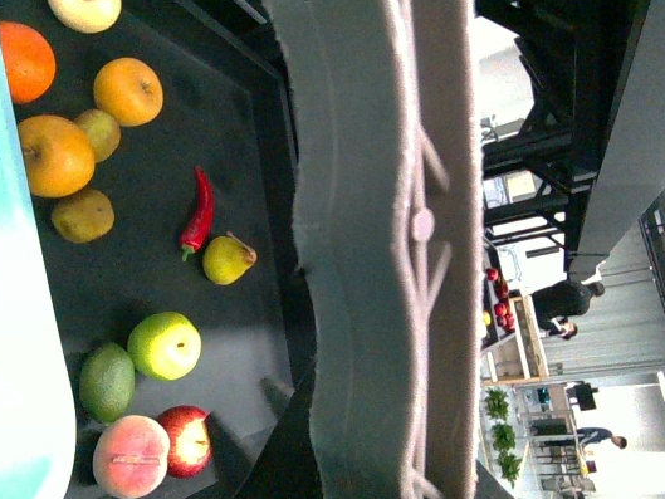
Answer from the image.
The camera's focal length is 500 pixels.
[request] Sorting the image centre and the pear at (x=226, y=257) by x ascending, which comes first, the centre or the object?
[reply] the object
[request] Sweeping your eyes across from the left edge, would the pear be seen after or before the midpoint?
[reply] before
